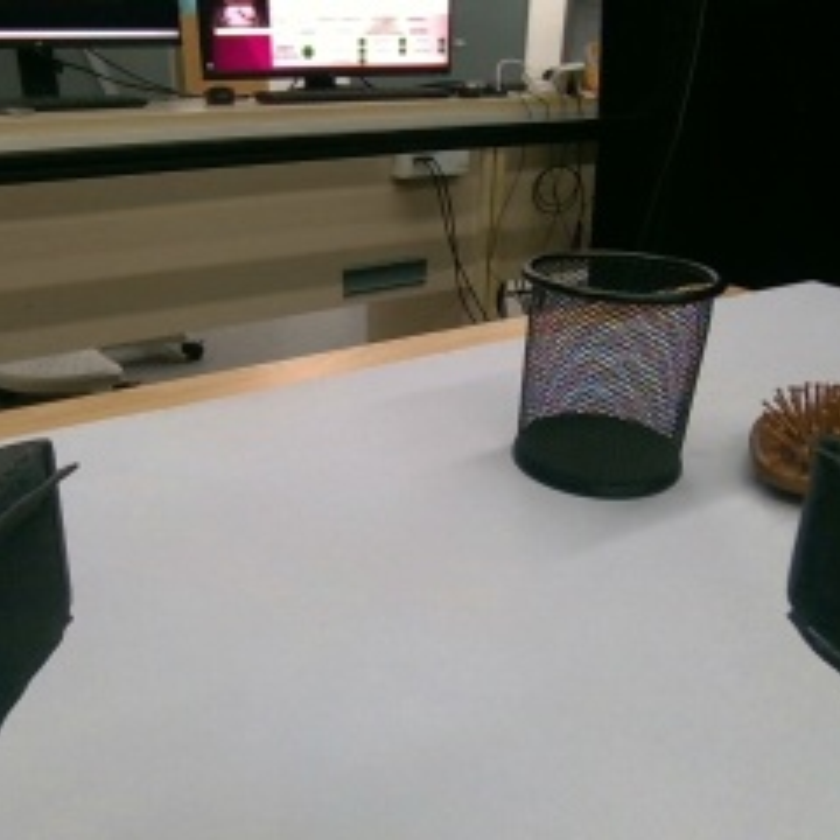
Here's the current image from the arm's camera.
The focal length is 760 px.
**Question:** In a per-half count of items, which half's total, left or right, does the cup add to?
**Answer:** right

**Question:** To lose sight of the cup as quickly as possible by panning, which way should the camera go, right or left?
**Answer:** left

